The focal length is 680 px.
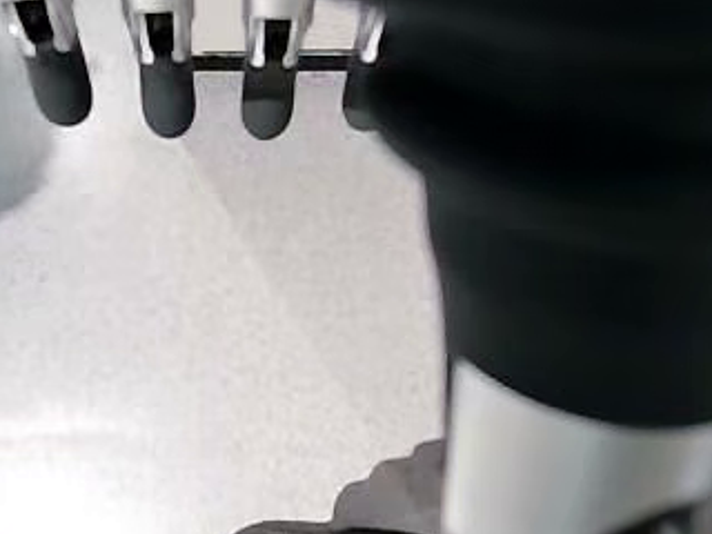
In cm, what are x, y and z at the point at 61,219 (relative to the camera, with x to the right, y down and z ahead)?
(-26.2, -4.5, 58.3)

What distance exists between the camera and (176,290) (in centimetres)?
57.5

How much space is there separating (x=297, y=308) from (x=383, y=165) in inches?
6.04

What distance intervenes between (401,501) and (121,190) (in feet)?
1.185

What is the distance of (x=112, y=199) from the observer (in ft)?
1.960

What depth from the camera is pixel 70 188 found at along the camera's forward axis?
0.595m

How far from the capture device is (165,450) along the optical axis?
1.709ft

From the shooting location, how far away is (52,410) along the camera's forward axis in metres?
0.519

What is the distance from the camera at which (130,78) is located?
2.106 ft

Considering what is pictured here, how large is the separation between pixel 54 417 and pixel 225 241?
0.212m

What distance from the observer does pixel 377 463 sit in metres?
0.545

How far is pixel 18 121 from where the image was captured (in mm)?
613

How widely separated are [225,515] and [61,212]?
30.4 centimetres

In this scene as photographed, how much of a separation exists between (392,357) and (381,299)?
0.052m

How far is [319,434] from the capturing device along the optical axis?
1.793ft

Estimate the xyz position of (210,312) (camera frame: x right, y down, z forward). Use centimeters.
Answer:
(-12.4, 3.8, 57.2)

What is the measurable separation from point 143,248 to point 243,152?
12.9 cm

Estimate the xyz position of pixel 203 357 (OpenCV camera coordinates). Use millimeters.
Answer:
(-127, 74, 556)
